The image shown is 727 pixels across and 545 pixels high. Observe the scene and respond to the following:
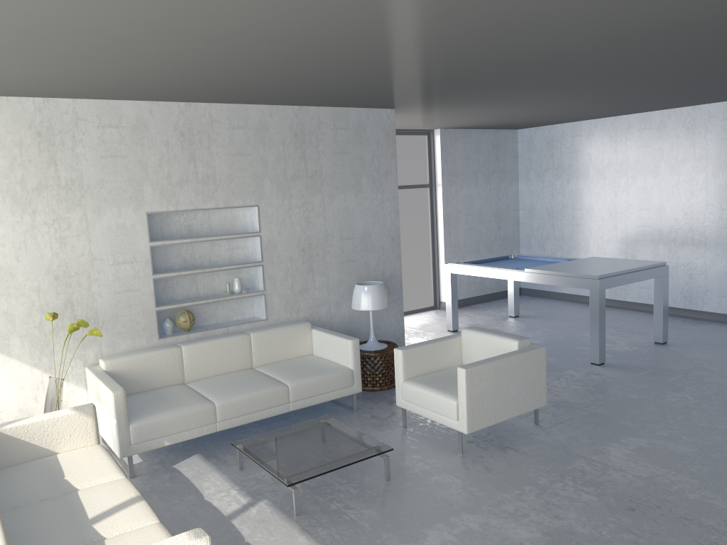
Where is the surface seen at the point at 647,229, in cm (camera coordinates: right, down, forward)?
(356, -54, 788)

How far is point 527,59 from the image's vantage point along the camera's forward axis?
388 centimetres

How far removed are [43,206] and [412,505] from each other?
3.17 metres

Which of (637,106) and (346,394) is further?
(637,106)

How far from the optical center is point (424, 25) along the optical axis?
2.89 m

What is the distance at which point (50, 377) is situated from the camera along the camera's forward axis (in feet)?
13.4

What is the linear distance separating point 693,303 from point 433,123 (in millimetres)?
3793

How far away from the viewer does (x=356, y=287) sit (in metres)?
5.54

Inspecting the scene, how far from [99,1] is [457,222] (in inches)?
273

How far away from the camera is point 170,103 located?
4.80 m

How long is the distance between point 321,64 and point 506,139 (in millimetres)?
6100

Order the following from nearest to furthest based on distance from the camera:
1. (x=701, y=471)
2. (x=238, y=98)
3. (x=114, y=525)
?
(x=114, y=525), (x=701, y=471), (x=238, y=98)

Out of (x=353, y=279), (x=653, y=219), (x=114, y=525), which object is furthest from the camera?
(x=653, y=219)

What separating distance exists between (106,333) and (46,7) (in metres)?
2.85

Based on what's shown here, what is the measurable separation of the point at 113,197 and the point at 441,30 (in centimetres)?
281

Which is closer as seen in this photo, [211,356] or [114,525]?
[114,525]

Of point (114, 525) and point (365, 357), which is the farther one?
point (365, 357)

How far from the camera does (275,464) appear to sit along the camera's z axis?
370 centimetres

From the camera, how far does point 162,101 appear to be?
4752 mm

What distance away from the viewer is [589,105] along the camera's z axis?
6612 mm

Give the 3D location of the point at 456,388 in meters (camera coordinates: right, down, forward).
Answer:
(0.64, 0.79, 4.29)

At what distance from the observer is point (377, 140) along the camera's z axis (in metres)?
5.93

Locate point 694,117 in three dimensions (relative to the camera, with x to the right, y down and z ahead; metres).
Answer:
(3.81, -1.78, 7.24)
